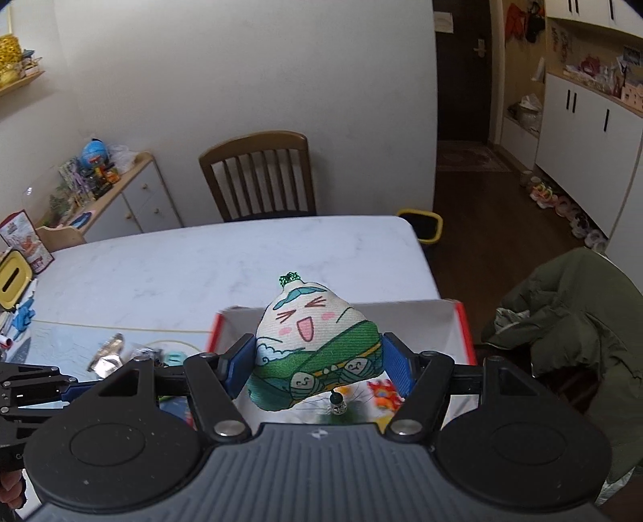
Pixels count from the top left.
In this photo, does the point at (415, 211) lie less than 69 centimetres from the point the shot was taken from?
Nope
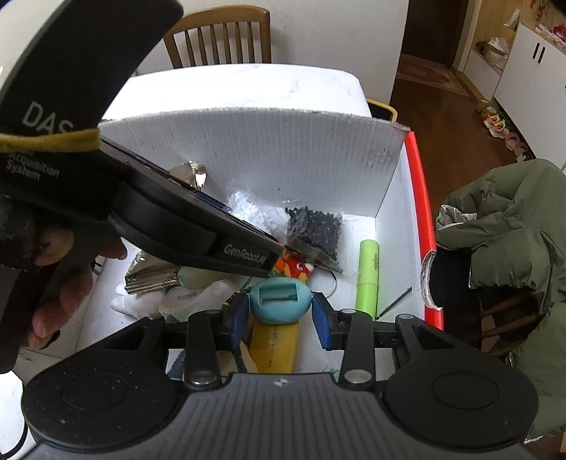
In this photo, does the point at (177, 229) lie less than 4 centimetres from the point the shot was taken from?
Nope
